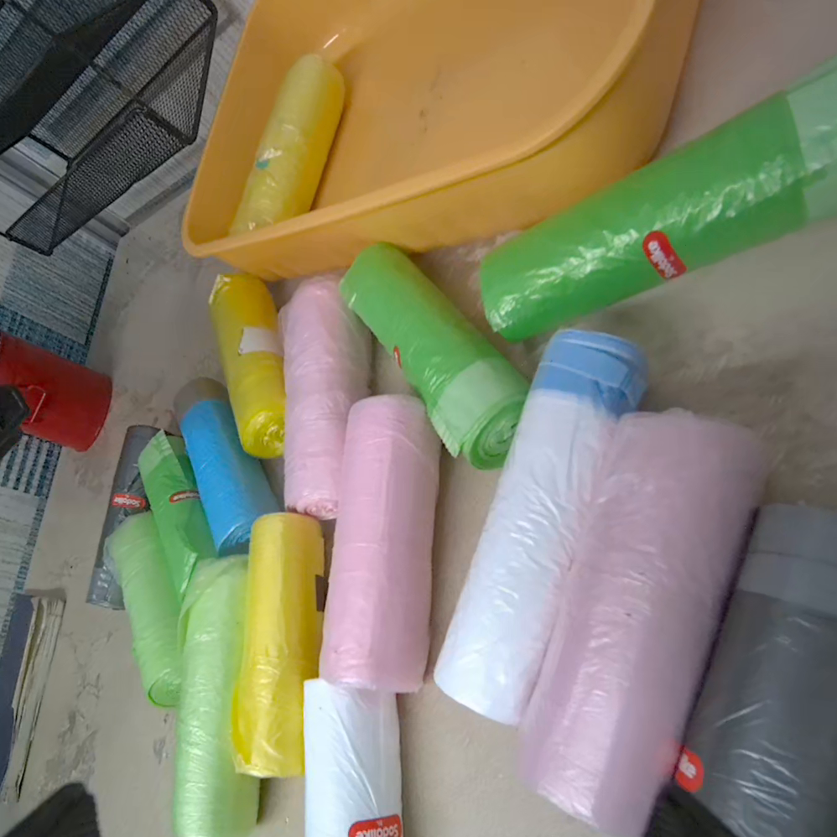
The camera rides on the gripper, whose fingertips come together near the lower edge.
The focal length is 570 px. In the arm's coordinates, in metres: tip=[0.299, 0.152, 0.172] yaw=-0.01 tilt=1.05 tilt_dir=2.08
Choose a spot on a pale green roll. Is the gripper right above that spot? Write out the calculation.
Pale green roll: at (215, 798)
Going straight down, the gripper lands at: (620, 791)
Error right in the image ≈ -0.219 m
Error up in the image ≈ -0.013 m
Image right, in the arm's axes = (cos(yaw), sin(yaw)) = (cos(-0.01), sin(-0.01)) = (1.000, -0.010)
Image up, in the arm's axes = (-sin(yaw), cos(yaw)) = (0.010, 1.000)
Move = error right × image right + error up × image up = -0.219 × (1.000, -0.010) + (-0.013) × (0.010, 1.000) = (-0.219, -0.011) m
Target = tip + move = (0.299, 0.152) + (-0.219, -0.011) = (0.080, 0.141) m
Distance to move = √((-0.219)² + (-0.011)²) = 0.219 m
Lined up (within 0.02 m)? 0.219 ≥ 0.02, so no
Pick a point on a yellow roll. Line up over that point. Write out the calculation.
Yellow roll: at (288, 543)
Going straight down, the gripper lands at: (620, 791)
Error right in the image ≈ -0.169 m
Error up in the image ≈ 0.112 m
Image right, in the arm's axes = (cos(yaw), sin(yaw)) = (cos(-0.01), sin(-0.01)) = (1.000, -0.010)
Image up, in the arm's axes = (-sin(yaw), cos(yaw)) = (0.010, 1.000)
Move = error right × image right + error up × image up = -0.169 × (1.000, -0.010) + 0.112 × (0.010, 1.000) = (-0.168, 0.114) m
Target = tip + move = (0.299, 0.152) + (-0.168, 0.114) = (0.131, 0.266) m
Distance to move = √((-0.168)² + 0.114²) = 0.203 m
Lined up before the move (within 0.02 m)? 0.203 ≥ 0.02, so no
